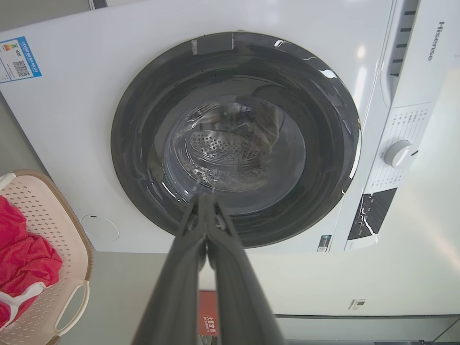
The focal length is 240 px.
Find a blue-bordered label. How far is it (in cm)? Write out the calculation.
Pixel: (8, 56)
Endpoints: (4, 41), (14, 80)
Size in pixels = sqrt((14 - 4)^2 + (80 - 41)^2) = 40 px
Real size ≈ 8.0 cm
Depth = focal length * real size / size in pixels = 240 * 8.0 / 40 = 48.0 cm
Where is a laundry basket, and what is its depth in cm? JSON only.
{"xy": [25, 186], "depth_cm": 47.0}
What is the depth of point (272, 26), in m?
0.41
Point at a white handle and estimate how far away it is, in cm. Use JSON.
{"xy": [85, 284], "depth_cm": 54.5}
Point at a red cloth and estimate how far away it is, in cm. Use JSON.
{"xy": [4, 255], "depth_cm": 45.6}
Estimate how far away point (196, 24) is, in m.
0.42
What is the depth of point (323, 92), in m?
0.44
